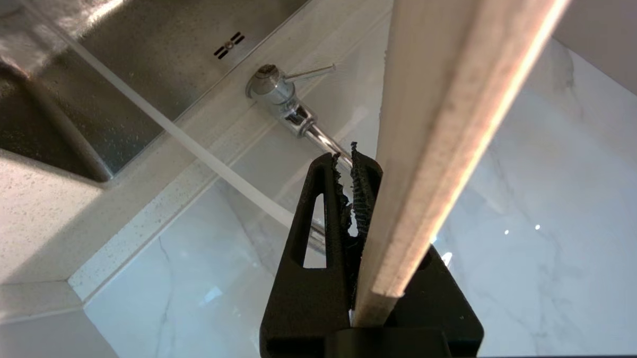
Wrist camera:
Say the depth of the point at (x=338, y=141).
56.0 centimeters
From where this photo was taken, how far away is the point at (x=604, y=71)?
58.3 centimeters
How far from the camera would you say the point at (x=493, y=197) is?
54.0 centimeters
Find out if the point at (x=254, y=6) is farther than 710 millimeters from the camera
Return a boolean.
false
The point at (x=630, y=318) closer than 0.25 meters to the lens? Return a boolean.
false
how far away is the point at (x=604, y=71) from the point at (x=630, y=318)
39.9 centimeters
